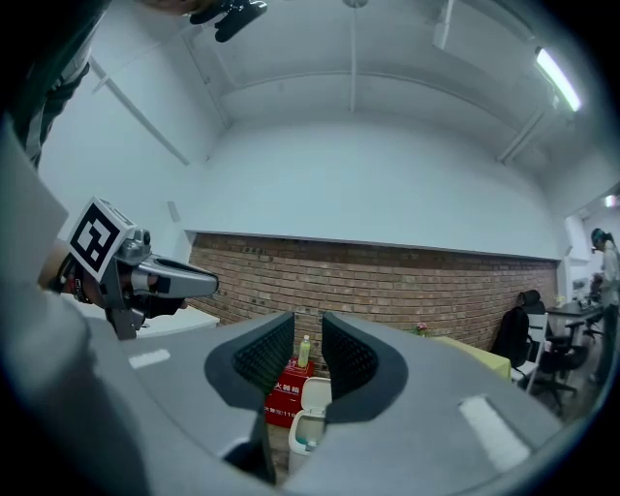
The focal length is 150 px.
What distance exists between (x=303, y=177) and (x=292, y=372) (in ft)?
4.654

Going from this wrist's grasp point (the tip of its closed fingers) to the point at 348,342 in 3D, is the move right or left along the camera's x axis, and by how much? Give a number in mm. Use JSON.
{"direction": "right", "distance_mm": 29}

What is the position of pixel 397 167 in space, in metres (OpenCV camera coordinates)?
(0.750, -0.663, 1.075)

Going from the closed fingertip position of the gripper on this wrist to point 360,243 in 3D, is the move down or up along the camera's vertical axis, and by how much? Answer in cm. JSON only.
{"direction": "up", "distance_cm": 5.3}

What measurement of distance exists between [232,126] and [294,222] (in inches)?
75.74

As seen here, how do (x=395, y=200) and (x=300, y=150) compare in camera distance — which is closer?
(x=395, y=200)

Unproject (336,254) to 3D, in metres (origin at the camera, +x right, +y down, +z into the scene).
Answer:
(0.195, 0.081, 1.097)

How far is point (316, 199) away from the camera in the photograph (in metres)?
1.086

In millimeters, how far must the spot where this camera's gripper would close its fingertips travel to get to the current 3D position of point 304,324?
1026

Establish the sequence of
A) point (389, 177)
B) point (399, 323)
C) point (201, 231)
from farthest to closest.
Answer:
1. point (201, 231)
2. point (389, 177)
3. point (399, 323)

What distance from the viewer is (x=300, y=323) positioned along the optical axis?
3.246 feet

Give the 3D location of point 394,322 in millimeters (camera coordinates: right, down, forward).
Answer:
(604, 567, 898)

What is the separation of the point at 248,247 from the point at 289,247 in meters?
0.372

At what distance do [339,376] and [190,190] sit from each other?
1930 millimetres

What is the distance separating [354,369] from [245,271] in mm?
1242

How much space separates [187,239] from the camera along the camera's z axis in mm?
1271

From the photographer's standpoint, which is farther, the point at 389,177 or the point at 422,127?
the point at 422,127

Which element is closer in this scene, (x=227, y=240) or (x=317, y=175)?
(x=317, y=175)

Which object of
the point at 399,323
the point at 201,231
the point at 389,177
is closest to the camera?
the point at 399,323

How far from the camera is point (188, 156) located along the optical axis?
3.905 feet

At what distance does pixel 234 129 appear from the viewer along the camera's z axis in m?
1.578

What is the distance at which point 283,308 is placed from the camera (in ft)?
3.397

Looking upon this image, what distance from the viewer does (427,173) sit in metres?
1.024

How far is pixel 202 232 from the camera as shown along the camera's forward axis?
52.73 inches

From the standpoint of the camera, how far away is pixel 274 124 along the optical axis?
4.771ft

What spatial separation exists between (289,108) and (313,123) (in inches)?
20.07

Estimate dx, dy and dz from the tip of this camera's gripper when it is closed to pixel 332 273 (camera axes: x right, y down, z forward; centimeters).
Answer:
(16.8, 16.9, 95.5)
